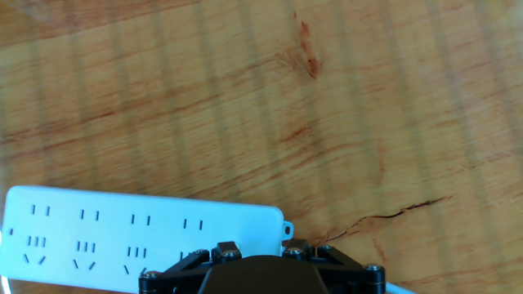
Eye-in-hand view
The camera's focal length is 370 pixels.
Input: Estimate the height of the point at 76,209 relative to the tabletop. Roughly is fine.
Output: Roughly 1 inch.
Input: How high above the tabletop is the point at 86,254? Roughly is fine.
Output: Roughly 1 inch.
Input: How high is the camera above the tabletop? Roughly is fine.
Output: Roughly 12 inches.
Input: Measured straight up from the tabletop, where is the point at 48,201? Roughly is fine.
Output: Roughly 1 inch.
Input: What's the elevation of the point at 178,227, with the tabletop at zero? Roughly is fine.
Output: Roughly 1 inch.
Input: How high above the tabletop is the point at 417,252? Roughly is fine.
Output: Roughly 0 inches.
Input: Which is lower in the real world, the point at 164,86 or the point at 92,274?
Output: The point at 164,86.
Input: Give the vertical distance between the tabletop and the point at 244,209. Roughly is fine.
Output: Roughly 1 inch.
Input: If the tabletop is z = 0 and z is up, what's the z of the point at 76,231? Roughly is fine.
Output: Roughly 1 inch.
